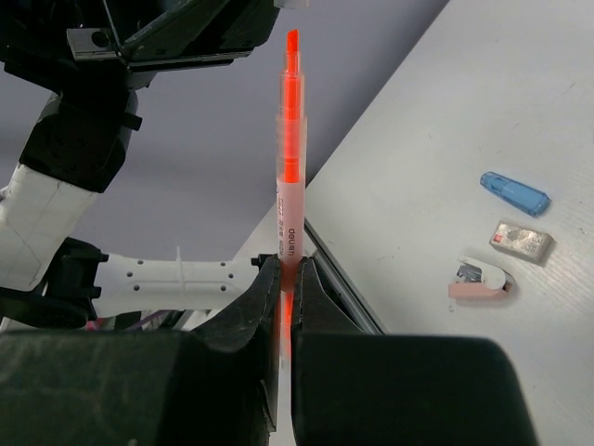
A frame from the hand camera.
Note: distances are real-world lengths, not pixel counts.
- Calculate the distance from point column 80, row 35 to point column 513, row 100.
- About 50.9 cm, straight-line.
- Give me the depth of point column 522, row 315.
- It's roughly 38.2 cm from the lens.
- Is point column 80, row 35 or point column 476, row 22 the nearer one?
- Point column 80, row 35 is nearer the lens.
